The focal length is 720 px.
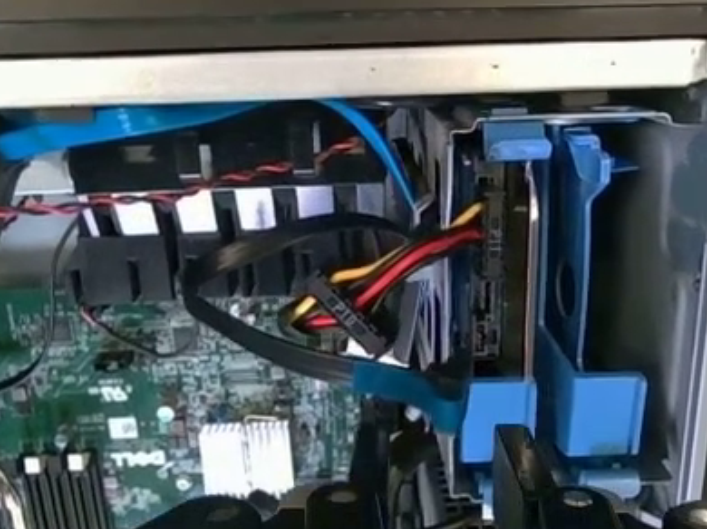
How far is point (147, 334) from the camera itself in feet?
1.14

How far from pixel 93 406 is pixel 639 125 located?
284 mm

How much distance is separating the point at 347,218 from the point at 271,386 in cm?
15.5

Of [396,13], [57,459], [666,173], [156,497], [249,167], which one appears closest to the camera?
[396,13]

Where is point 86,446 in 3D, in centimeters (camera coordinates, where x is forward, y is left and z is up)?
(36.7, 13.4, -9.2)

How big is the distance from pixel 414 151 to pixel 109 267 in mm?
118

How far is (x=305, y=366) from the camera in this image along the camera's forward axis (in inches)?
6.72

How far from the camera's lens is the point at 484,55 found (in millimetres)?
163

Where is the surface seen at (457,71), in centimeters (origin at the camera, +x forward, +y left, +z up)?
(16.4, -2.4, 4.5)

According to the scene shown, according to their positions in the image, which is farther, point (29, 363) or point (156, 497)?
point (156, 497)

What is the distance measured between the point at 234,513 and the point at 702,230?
0.15 m

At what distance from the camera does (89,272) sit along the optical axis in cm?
25.8

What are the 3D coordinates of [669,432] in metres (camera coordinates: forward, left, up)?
(0.211, -0.095, -0.051)

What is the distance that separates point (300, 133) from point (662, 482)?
157 mm

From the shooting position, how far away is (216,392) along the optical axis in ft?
1.18

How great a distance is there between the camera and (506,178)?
0.625ft

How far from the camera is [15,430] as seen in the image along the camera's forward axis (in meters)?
0.36

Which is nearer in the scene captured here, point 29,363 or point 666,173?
point 666,173

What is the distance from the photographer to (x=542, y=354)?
235mm

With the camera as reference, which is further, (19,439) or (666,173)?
(19,439)

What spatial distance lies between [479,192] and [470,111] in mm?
23

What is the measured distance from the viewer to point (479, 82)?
165 millimetres

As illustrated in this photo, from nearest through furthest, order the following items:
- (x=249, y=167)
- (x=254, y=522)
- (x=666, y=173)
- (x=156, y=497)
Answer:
(x=254, y=522) < (x=666, y=173) < (x=249, y=167) < (x=156, y=497)
